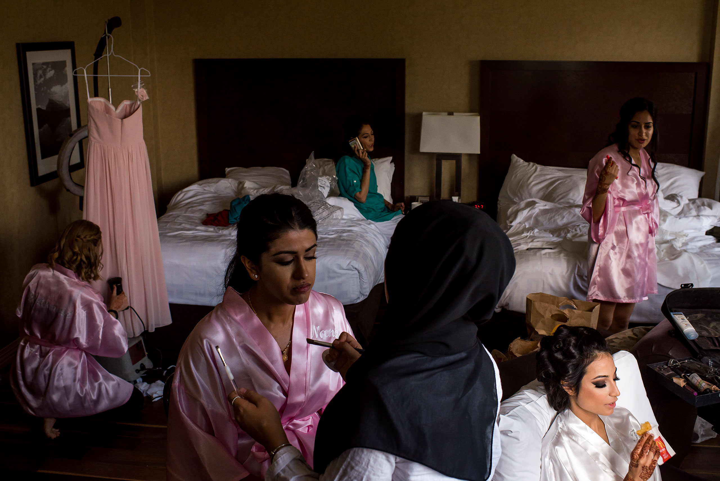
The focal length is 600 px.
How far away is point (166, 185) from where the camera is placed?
5.46 m

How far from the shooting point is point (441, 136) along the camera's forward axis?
15.3 ft

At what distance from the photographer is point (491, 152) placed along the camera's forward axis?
16.1 feet

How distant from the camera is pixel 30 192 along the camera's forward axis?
3824mm

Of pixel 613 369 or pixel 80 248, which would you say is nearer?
pixel 613 369

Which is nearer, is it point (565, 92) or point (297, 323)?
point (297, 323)

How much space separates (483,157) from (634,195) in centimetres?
189

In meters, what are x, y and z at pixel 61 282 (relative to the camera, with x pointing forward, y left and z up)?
(2.58, 1.28, -0.18)

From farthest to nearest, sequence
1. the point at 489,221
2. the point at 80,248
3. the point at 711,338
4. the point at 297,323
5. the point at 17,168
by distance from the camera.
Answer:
1. the point at 17,168
2. the point at 80,248
3. the point at 711,338
4. the point at 297,323
5. the point at 489,221

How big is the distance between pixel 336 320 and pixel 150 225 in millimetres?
1659

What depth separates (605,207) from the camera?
309 centimetres

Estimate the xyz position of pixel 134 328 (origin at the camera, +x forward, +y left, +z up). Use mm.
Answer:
(3070, 1145, -449)

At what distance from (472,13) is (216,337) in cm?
395

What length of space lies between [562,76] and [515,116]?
0.46 m

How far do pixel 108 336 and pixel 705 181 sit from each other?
4.34m

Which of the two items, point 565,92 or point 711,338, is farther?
point 565,92

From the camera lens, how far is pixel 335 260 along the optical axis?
333cm

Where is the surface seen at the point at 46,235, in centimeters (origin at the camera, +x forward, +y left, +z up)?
(400, 208, 3)

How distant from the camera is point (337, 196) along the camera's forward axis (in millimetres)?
4520

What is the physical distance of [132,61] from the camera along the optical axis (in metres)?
5.07

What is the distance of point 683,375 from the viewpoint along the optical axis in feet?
6.32

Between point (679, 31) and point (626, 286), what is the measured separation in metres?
2.50

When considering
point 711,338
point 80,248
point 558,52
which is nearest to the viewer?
point 711,338
